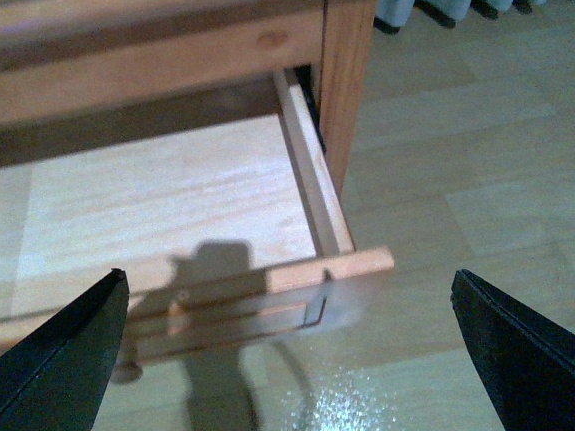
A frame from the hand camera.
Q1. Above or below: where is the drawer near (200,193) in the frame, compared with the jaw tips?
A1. Above

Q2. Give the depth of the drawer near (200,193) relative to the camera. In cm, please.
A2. Roughly 39.6 cm

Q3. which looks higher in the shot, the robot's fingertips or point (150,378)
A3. The robot's fingertips

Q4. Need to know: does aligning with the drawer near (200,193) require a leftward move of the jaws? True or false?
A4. True

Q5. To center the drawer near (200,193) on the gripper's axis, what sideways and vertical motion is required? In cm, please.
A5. Left: 6.3 cm, then down: 12.7 cm

